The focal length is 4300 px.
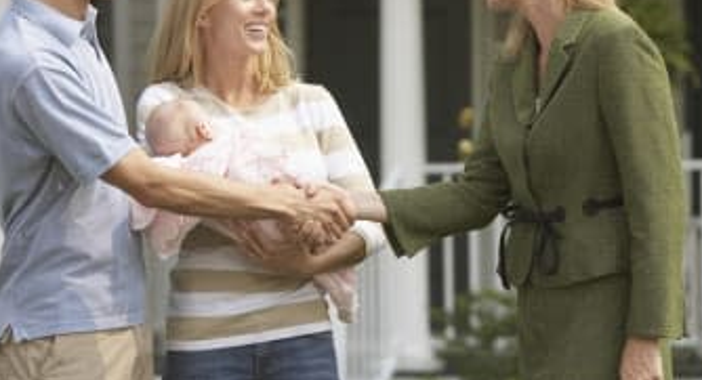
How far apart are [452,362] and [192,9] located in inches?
449

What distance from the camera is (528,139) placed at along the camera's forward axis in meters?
8.93

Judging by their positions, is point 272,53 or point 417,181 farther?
point 417,181

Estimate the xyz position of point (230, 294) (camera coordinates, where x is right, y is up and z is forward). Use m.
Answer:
(-0.25, -0.22, 8.99)

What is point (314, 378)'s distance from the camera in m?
9.06

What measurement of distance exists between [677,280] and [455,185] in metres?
1.15

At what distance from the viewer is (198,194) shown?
8.64 meters

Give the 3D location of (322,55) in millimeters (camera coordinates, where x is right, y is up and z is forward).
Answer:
(-160, 760, 24286)

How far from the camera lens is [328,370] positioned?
30.0 feet

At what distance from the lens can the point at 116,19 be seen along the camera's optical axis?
23.0 metres

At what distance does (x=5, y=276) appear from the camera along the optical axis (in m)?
8.70

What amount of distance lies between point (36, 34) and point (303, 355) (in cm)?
97

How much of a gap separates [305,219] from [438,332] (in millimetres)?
13258

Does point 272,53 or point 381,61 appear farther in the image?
point 381,61

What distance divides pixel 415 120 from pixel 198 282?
1185 centimetres

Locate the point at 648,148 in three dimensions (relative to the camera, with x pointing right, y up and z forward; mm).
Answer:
(594, 84, 8585)

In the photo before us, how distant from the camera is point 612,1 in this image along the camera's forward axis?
9051 mm

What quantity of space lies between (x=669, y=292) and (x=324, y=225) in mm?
880

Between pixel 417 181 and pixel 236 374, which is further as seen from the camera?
pixel 417 181

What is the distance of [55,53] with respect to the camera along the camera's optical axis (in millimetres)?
8527

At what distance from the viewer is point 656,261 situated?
8.57 metres
